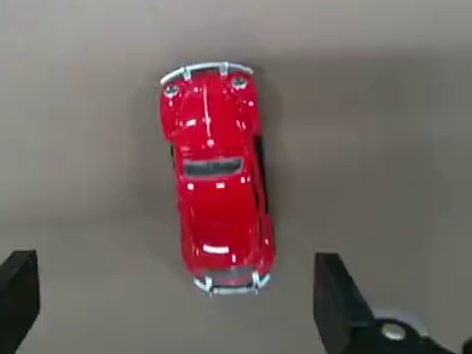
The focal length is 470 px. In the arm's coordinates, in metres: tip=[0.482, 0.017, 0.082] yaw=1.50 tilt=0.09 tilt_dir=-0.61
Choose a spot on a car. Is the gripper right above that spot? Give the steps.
Car: at (216, 176)
Where the gripper would land: (192, 201)
Gap right in the picture ≈ 0.010 m
Gap up in the picture ≈ 0.012 m
Picture right, in the arm's axes = (cos(yaw), sin(yaw)) = (cos(1.50), sin(1.50)) = (0.071, 0.997)
Picture up, in the arm's axes = (-sin(yaw), cos(yaw)) = (-0.997, 0.071)
Move = gap right × picture right + gap up × picture up = 0.010 × (0.071, 0.997) + 0.012 × (-0.997, 0.071) = (-0.011, 0.011) m
Goal = tip + move = (0.482, 0.017) + (-0.011, 0.011) = (0.471, 0.028) m
Distance to move = √((-0.011)² + 0.011²) = 0.016 m
Lined up (within 0.02 m)? 0.016 < 0.02, so yes
